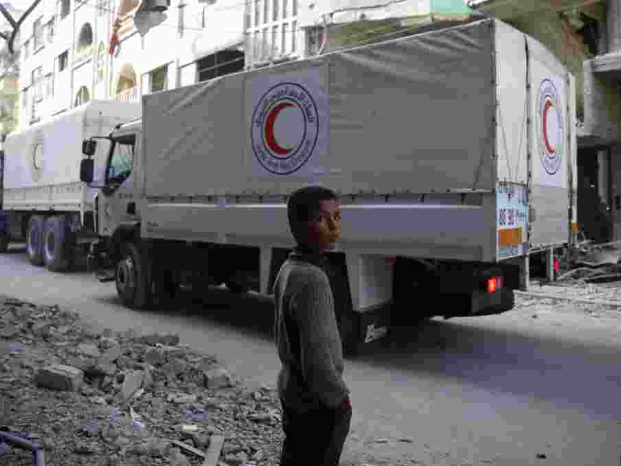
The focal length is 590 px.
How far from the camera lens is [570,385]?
5.13m

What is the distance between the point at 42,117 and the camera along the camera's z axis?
35.2 m

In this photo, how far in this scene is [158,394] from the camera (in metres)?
4.35

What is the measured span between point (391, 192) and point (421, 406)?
1.95 m

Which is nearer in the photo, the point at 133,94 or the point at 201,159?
the point at 201,159

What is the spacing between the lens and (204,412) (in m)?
4.06

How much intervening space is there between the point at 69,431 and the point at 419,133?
3.72 metres

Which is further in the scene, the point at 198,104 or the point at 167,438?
the point at 198,104

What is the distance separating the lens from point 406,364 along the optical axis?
5.80 m

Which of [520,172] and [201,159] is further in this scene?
[201,159]

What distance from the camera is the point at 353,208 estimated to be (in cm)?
580

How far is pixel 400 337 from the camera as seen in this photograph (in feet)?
22.6

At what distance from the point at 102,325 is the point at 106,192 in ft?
8.57

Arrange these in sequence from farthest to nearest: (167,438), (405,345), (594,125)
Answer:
(594,125) > (405,345) > (167,438)

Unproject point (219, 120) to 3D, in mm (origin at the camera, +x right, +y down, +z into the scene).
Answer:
(-1117, -1384, 7226)

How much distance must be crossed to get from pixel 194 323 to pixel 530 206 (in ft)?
14.5

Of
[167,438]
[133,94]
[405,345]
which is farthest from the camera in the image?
[133,94]

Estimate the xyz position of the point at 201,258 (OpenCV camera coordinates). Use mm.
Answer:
(-1464, 342, 7854)

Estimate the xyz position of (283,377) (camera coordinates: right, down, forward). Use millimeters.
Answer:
(-96, 522, 2121)

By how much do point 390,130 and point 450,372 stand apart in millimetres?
2327

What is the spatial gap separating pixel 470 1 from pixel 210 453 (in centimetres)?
1249

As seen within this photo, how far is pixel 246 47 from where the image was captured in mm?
17679

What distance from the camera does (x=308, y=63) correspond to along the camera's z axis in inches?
242
